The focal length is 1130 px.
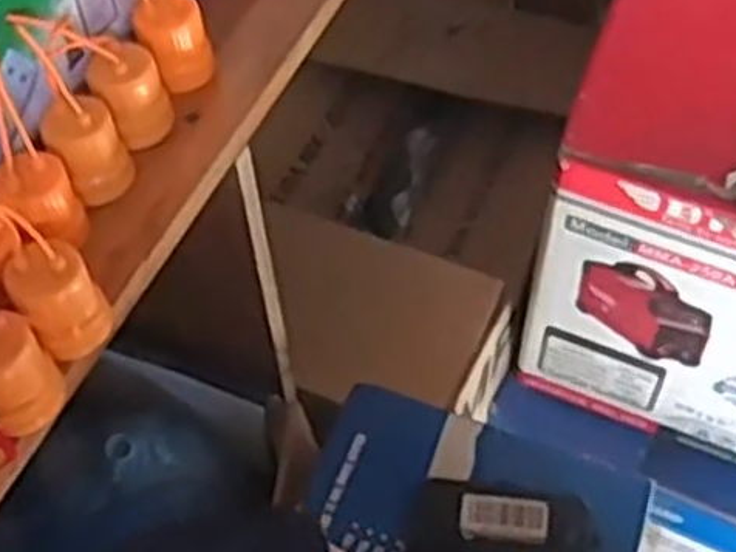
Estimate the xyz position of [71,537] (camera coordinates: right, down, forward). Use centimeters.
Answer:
(-19.8, 17.5, 75.3)

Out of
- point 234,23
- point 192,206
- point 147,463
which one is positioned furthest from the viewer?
point 147,463

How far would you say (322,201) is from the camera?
3.418 feet

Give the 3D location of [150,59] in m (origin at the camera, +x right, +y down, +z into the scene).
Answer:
(-0.119, -0.119, 0.618)

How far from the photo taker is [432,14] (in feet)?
3.582

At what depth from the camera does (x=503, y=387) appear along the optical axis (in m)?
0.928

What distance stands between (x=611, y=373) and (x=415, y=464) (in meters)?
0.240

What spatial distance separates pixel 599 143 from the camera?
2.405ft

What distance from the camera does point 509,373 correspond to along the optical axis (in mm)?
935

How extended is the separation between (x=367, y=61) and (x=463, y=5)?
0.125 meters

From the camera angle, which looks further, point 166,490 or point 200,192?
point 166,490

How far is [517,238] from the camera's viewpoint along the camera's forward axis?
0.963m

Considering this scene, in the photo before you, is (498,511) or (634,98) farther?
(634,98)

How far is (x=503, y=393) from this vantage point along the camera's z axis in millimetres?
929

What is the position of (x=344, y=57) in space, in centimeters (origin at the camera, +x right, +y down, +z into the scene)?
(-2.3, -20.7, 107.7)

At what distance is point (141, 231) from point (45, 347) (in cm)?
9.7

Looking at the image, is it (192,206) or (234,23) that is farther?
(234,23)

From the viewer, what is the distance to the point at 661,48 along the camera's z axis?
2.559 ft

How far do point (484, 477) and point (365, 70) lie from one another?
497 mm

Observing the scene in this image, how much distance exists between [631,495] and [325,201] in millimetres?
449

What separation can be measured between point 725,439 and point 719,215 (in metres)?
0.251

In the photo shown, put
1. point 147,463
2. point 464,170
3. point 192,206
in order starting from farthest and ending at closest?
1. point 464,170
2. point 147,463
3. point 192,206

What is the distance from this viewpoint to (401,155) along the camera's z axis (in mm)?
1088
